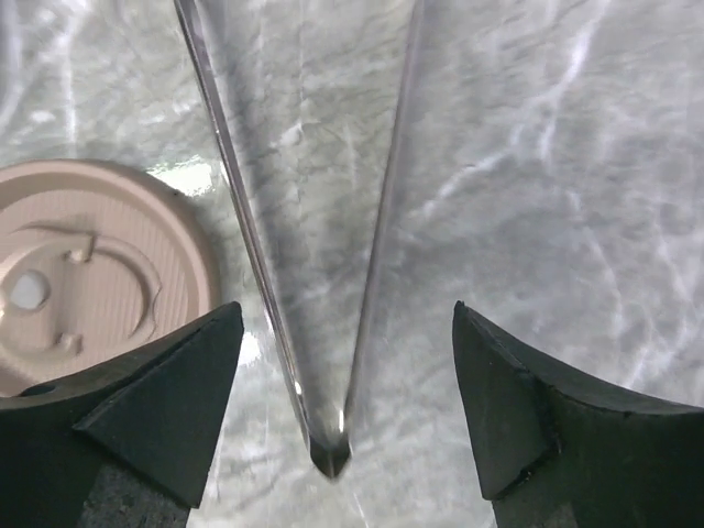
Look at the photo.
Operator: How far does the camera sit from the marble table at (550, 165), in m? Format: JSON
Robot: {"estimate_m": 0.21}
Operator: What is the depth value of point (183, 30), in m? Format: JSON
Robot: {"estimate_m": 0.18}
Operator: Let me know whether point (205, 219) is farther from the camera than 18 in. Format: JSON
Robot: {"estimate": false}
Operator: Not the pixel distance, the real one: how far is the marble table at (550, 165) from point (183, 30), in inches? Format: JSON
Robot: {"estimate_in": 7}
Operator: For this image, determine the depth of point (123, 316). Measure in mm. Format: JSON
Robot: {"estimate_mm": 186}
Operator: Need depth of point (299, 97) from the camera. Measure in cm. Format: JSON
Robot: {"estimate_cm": 19}
